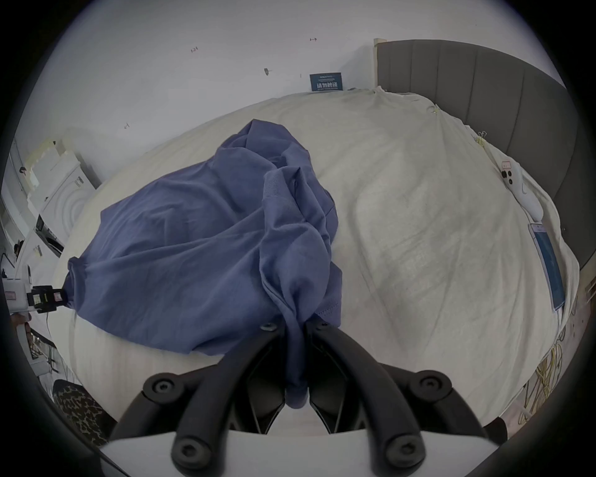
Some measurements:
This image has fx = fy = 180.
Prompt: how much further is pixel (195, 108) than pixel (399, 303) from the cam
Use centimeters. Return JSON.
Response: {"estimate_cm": 60.2}

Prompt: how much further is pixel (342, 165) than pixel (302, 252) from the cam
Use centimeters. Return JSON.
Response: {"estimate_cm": 11.6}

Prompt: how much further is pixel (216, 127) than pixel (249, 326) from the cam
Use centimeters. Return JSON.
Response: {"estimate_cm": 40.9}

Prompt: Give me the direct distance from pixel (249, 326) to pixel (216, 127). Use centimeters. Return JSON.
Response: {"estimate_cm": 68.8}

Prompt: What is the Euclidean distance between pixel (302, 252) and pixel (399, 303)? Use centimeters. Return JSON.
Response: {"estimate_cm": 9.3}

